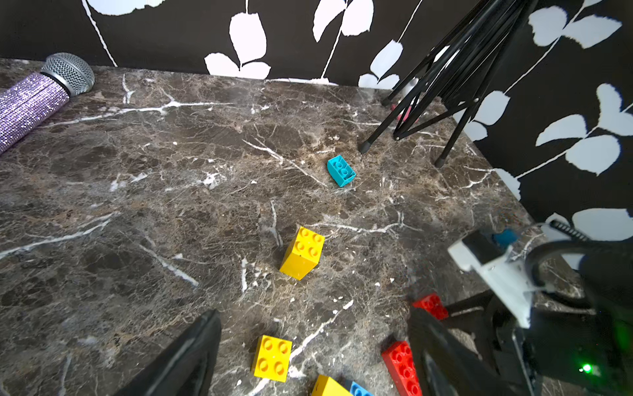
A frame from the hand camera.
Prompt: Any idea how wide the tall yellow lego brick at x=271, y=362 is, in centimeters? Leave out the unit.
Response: 3.4

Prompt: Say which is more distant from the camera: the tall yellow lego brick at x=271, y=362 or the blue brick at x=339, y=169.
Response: blue brick

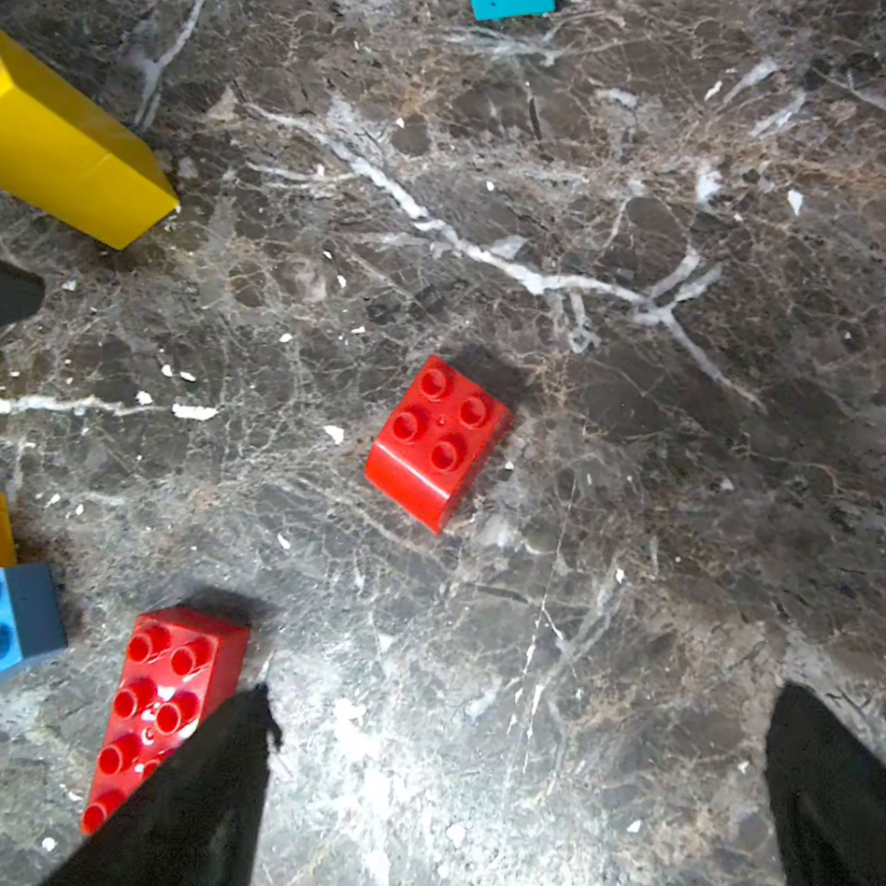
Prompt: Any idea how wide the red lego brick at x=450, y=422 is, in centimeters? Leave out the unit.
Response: 3.3

